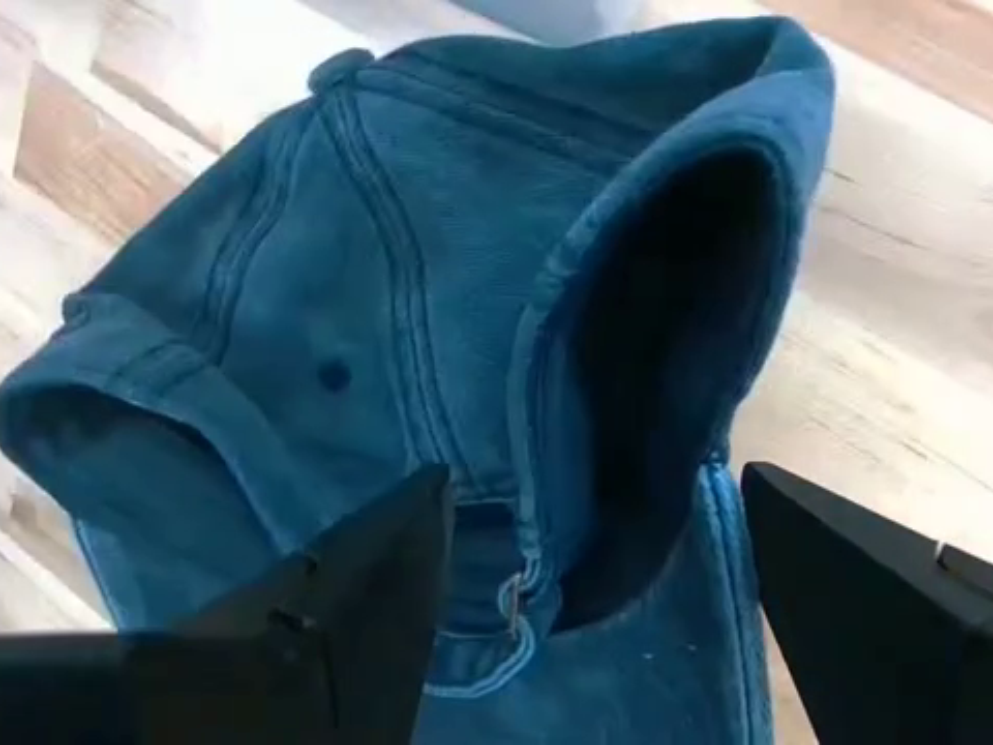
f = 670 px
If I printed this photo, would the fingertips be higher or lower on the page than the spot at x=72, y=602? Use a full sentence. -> In the photo, the fingertips appear higher than the spot at x=72, y=602.
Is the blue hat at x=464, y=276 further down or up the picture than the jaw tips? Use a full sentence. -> The blue hat at x=464, y=276 is further up in the picture.
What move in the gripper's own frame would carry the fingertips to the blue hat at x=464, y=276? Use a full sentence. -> To land the fingertips on the blue hat at x=464, y=276, translate the gripper 2.8 cm left, 2.5 cm up and 4.6 cm forward.
